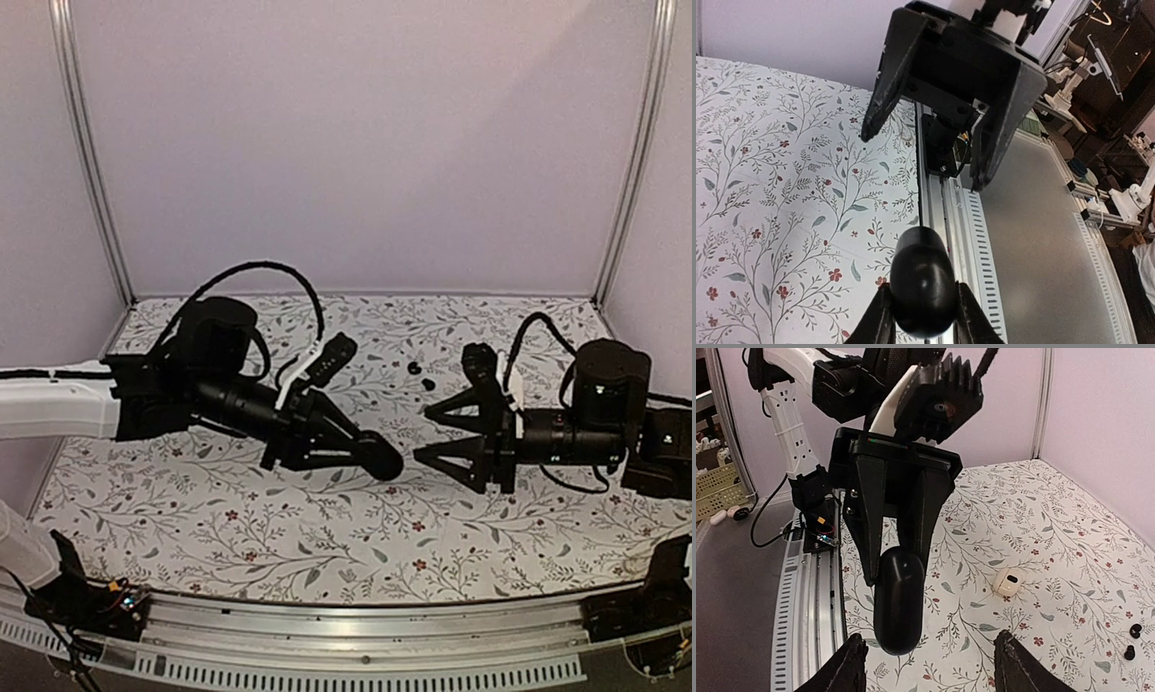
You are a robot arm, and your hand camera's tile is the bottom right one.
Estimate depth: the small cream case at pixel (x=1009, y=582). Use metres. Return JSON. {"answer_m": 0.382}
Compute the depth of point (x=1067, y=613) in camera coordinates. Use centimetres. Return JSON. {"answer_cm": 34.4}
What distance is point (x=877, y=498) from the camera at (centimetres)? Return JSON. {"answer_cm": 14.6}
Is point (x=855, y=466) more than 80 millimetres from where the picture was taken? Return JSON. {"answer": true}
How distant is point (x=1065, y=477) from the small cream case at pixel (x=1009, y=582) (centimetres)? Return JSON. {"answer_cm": 51.7}
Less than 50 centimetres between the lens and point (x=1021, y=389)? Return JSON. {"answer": false}
